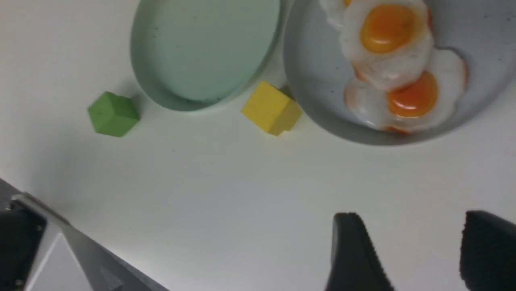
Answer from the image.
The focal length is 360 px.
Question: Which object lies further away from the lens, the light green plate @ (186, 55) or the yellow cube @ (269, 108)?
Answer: It's the light green plate.

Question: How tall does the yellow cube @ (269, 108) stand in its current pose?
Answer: I'd say 1.4 inches.

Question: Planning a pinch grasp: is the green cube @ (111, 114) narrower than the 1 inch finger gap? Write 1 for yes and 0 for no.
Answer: 0

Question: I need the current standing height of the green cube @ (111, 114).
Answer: It's 1.5 inches tall.

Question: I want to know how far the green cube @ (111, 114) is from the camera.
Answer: Close to 15.6 inches.

